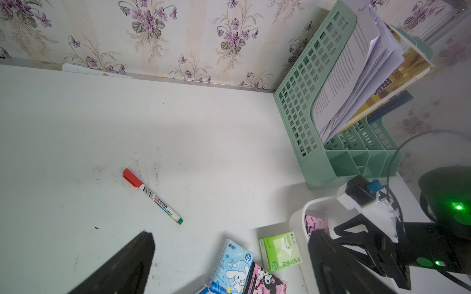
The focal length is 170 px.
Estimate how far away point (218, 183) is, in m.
0.367
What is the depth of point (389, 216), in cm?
25.9
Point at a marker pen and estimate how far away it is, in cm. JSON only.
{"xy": [128, 175], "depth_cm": 31.0}
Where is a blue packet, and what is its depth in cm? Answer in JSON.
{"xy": [228, 281], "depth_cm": 26.7}
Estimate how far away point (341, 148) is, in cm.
42.6
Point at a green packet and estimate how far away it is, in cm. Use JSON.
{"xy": [278, 247], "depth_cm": 31.7}
